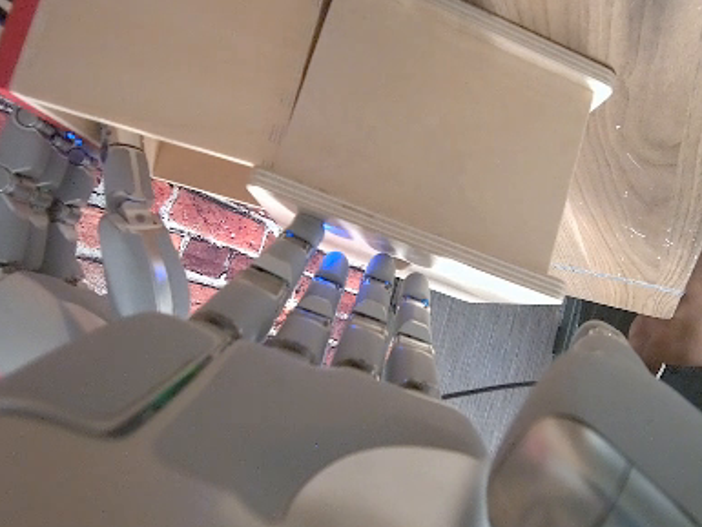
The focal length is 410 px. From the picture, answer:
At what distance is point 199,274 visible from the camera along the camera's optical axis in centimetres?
80.6

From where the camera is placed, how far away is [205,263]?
0.810 m

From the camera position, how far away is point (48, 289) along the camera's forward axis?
24.5cm

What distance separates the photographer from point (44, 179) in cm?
24.8

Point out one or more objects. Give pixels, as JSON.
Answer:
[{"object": "box", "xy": [434, 135]}]

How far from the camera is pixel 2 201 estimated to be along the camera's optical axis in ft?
0.766

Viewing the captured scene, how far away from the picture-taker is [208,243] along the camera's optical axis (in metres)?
0.808

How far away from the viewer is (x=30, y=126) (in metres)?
0.236

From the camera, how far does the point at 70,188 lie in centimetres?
26.3

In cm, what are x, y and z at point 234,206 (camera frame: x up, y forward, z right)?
(10.0, 83.7, -21.6)
